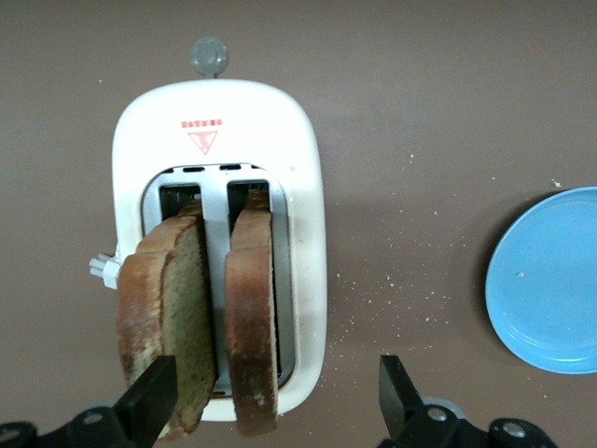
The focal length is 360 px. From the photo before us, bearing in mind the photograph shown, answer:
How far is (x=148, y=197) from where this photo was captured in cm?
21.6

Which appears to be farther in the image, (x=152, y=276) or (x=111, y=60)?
(x=111, y=60)

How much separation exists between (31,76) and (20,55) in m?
0.020

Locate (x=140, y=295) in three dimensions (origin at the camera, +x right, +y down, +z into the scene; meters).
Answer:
(-0.067, 0.028, 0.150)

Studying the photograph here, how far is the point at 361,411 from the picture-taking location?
1.361ft

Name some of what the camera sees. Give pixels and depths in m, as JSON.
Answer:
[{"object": "toaster", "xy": [307, 233], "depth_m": 0.218}]

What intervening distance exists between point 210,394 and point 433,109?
322mm

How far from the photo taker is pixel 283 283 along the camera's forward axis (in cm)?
22.6

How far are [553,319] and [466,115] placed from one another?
0.240 m

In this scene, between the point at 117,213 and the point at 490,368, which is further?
the point at 490,368

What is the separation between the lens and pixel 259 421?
0.534 ft

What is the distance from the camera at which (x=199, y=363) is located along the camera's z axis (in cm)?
20.3

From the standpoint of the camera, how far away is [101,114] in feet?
1.175

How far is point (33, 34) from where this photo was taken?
0.346 m

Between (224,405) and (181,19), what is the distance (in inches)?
13.45

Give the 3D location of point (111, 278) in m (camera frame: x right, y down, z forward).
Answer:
(-0.190, 0.051, 0.360)

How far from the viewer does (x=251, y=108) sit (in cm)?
20.6

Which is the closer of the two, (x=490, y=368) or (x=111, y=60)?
(x=111, y=60)
